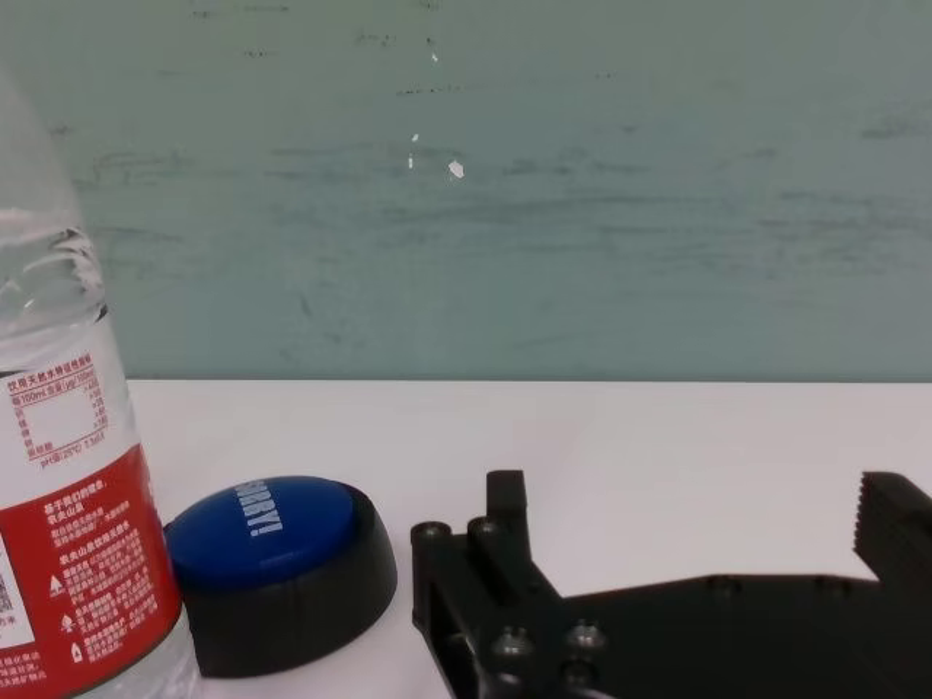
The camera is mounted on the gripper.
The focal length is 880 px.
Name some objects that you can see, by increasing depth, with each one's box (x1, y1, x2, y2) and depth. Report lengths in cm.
plastic water bottle: [0, 73, 200, 699], 22.0 cm
blue push button: [166, 476, 355, 591], 29.2 cm

